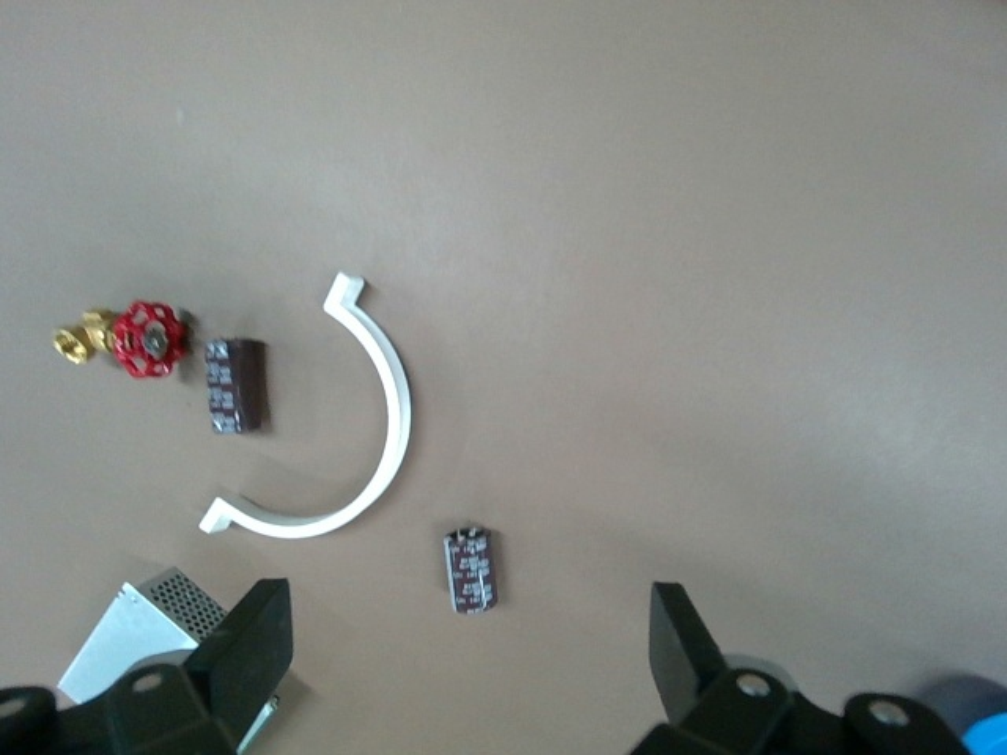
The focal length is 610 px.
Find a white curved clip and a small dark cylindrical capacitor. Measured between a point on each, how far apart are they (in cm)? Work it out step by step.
White curved clip: pixel (400, 416), depth ≈ 38.7 cm
Small dark cylindrical capacitor: pixel (472, 570), depth ≈ 38.1 cm
Offset across the image ≈ 10.7 cm
Depth offset = 38.7 - 38.1 = 0.6 cm
Total distance = √(offset across the image² + depth offset²) = √(10.7² + 0.6²) = 10.7 cm
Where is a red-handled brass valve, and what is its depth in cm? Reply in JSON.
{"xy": [131, 338], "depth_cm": 38.2}
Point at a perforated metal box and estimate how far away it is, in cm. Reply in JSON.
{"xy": [150, 626], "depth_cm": 40.2}
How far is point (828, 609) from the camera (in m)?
0.374
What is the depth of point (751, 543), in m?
0.378
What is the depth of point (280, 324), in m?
0.412
